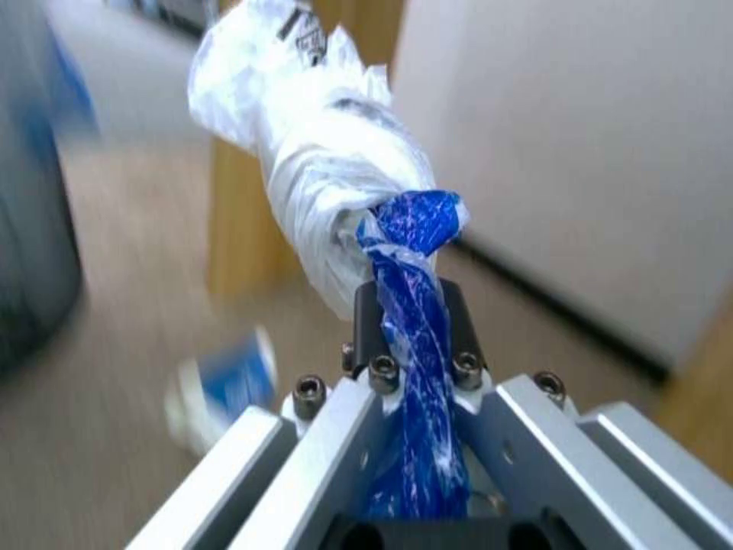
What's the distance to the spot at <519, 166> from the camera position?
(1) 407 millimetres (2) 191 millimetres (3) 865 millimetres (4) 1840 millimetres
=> 3
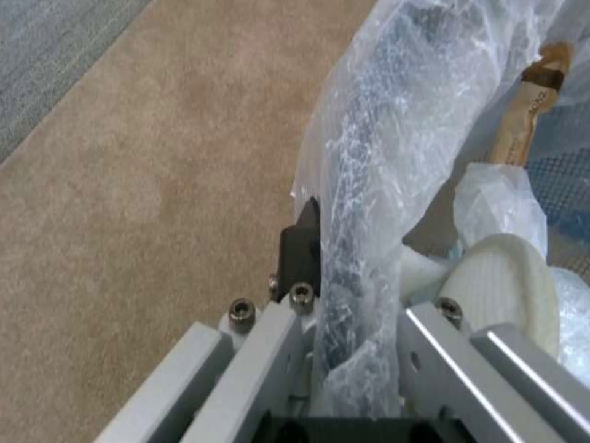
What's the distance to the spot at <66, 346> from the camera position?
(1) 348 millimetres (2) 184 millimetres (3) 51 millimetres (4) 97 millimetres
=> 1
